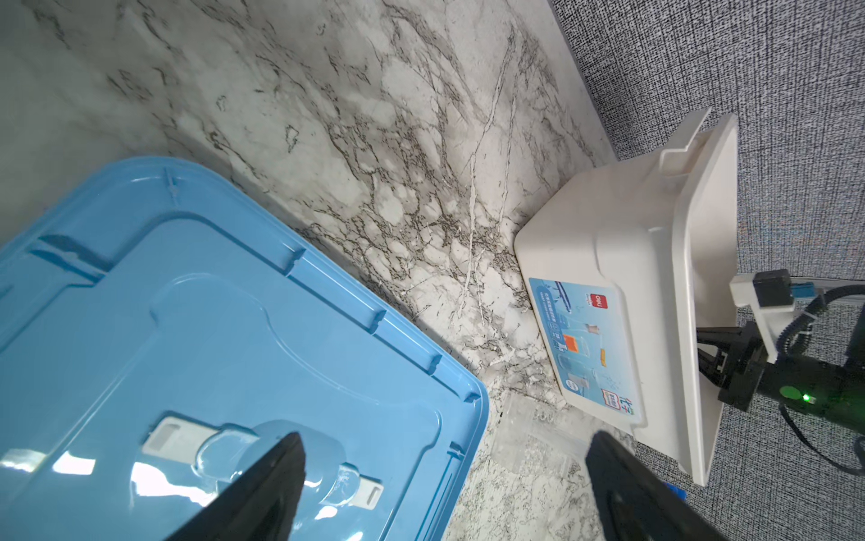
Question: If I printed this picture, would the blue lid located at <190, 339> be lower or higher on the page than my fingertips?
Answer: Higher

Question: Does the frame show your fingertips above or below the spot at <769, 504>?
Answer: Above

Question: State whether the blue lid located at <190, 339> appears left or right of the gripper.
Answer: Left

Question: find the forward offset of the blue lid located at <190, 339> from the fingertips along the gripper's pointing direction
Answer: 76 mm

